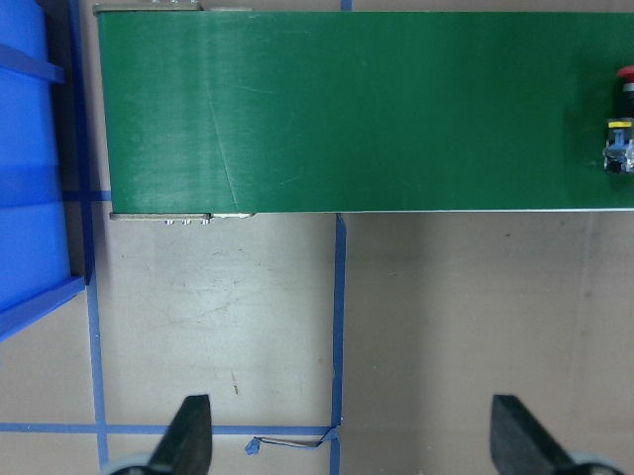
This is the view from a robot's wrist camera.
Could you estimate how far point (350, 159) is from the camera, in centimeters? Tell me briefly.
Point (350, 159) lies at roughly 36.1 cm from the camera.
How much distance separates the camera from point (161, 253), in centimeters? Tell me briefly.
The distance from the camera to point (161, 253) is 43.9 cm.
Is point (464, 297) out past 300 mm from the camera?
Yes.
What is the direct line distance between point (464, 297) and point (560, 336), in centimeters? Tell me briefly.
The 3D distance between point (464, 297) and point (560, 336) comes to 10.7 cm.
